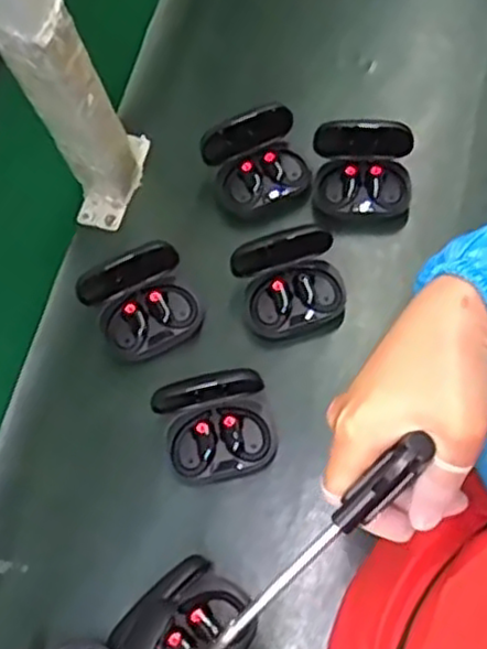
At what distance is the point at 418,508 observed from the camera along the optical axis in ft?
1.15

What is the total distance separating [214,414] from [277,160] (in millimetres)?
240

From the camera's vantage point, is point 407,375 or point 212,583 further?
point 212,583

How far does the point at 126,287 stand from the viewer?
66.1cm

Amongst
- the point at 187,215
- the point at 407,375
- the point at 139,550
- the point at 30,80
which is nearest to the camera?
the point at 407,375

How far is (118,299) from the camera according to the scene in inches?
26.38

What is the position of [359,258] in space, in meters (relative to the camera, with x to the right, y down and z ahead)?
(0.107, -0.061, 0.690)

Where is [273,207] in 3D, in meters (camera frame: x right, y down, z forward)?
(0.029, -0.109, 0.712)

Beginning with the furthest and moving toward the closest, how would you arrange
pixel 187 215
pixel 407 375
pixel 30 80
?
pixel 187 215 → pixel 30 80 → pixel 407 375

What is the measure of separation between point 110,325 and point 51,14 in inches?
9.83

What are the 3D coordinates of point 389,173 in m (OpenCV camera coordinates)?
(0.132, -0.137, 0.681)

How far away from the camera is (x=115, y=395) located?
67.3cm

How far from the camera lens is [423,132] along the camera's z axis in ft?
2.38

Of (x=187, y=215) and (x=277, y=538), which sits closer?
(x=277, y=538)

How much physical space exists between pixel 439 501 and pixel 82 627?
1.260 feet

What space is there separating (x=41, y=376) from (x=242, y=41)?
1.278 feet

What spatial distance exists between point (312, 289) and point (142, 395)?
0.17m

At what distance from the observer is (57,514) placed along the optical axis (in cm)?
65.1

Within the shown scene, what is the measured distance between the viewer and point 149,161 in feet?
2.44

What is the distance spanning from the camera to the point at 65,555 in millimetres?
642

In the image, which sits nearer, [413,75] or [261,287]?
[261,287]

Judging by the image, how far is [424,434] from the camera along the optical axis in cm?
32.9

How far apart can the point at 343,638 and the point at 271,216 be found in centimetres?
37.9
